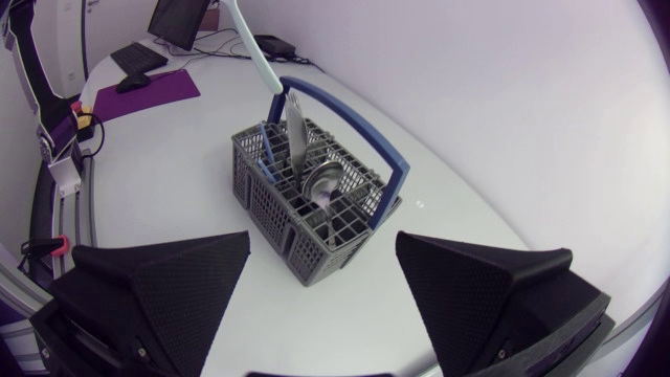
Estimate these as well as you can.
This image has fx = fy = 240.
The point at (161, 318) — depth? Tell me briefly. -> 1.6 inches.
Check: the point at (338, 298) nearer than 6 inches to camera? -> no
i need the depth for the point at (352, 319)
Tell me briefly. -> Looks like 11.5 inches.
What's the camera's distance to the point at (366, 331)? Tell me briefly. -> 11.2 inches, roughly.
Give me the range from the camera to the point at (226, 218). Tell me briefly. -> Roughly 14.1 inches from the viewpoint.
